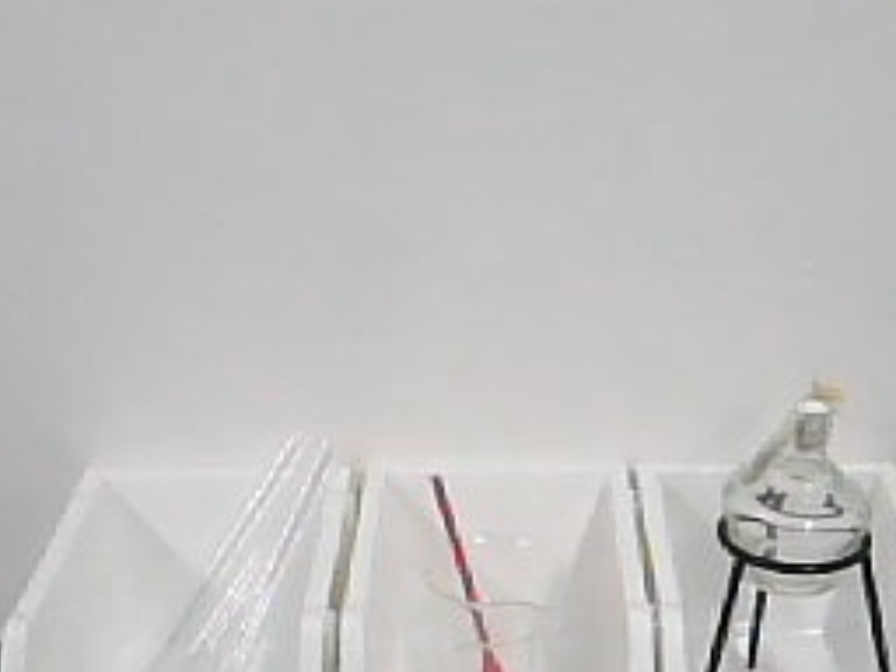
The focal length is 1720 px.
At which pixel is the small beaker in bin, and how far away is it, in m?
(526, 649), 0.994 m
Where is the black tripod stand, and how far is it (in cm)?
(740, 568), 101.7 cm
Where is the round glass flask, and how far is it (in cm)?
(796, 519), 92.6 cm
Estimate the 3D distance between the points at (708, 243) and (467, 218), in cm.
13.5
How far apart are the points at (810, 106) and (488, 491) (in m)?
0.284
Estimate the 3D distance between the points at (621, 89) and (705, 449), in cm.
21.6
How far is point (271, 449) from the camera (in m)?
1.007
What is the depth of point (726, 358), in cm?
99.2
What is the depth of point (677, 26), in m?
0.917
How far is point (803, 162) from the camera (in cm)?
94.6
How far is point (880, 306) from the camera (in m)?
0.979
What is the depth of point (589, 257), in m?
0.968
